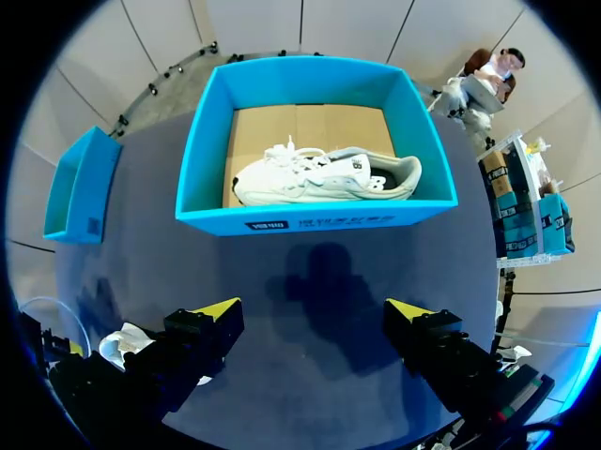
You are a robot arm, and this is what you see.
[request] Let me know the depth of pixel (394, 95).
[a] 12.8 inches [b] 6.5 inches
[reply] [a] 12.8 inches
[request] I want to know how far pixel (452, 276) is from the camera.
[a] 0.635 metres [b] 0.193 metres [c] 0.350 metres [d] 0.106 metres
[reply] [c] 0.350 metres
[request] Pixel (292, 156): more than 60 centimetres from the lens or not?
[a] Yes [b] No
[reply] [b] No
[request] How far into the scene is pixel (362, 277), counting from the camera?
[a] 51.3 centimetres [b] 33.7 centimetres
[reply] [b] 33.7 centimetres
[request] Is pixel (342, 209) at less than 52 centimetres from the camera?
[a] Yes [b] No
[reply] [a] Yes
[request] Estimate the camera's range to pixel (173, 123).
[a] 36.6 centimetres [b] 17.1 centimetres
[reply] [a] 36.6 centimetres
